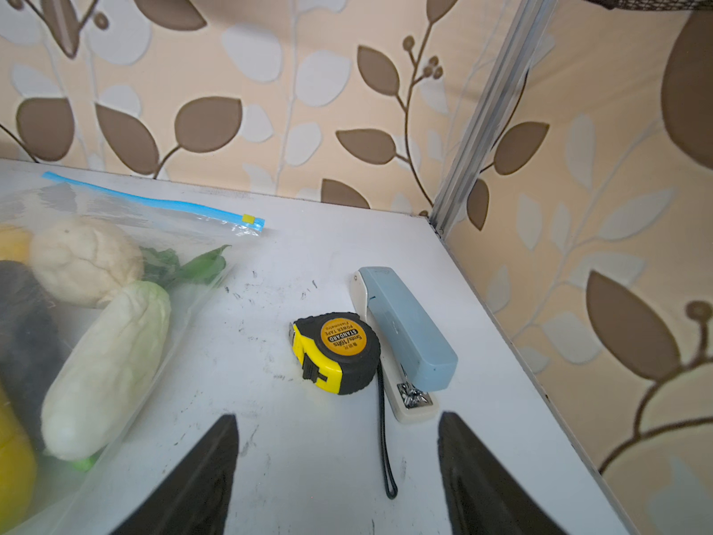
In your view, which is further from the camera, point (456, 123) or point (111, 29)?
point (456, 123)

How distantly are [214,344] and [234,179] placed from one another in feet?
1.046

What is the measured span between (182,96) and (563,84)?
0.518 m

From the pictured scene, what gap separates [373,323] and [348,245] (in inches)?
6.08

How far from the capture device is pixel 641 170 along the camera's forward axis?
0.314 metres

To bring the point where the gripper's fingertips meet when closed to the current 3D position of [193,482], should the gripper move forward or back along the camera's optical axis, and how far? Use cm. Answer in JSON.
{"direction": "back", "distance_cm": 2.8}

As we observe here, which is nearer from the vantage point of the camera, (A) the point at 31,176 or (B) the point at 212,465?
(B) the point at 212,465

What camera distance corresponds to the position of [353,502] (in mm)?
206

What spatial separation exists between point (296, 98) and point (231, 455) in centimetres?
46.5

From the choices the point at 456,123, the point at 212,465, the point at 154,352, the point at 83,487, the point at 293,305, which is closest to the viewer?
the point at 212,465

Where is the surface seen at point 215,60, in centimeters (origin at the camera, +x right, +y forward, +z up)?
(-19.5, 39.5, 26.8)

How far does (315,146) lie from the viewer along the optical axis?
0.491 metres

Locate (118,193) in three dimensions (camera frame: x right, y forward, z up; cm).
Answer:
(-32.2, 38.3, 9.4)

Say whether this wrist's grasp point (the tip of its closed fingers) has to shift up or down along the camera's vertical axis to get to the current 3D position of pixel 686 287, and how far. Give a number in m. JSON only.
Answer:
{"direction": "up", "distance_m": 0.032}

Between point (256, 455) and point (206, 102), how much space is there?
43.7cm

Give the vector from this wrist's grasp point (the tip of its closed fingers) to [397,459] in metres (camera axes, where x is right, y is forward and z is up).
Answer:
(0.037, 0.138, -0.089)

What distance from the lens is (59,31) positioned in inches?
13.54

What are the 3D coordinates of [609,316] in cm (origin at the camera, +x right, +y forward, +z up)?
(26.4, 33.3, -4.7)

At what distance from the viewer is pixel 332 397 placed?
257 mm

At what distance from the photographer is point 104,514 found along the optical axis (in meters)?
0.169

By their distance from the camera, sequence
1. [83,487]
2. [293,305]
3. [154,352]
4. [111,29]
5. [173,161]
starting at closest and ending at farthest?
[83,487] < [154,352] < [293,305] < [111,29] < [173,161]

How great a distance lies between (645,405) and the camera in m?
0.299

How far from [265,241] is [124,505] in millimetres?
277

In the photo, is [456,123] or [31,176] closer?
[31,176]

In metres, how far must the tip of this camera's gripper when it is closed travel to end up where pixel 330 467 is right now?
0.150

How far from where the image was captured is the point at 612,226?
1.100 feet

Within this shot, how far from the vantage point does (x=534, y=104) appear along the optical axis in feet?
1.442
